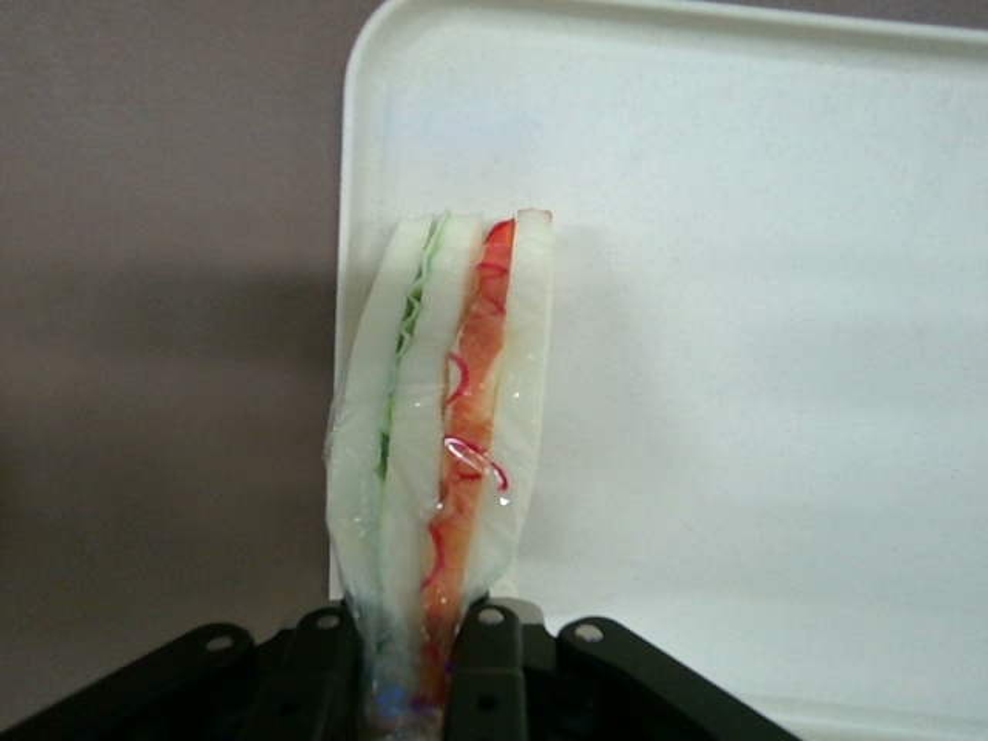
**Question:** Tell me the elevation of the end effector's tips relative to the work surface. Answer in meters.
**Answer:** 0.072 m

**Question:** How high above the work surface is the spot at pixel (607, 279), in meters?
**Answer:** 0.000 m

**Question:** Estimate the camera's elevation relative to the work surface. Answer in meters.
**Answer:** 0.216 m

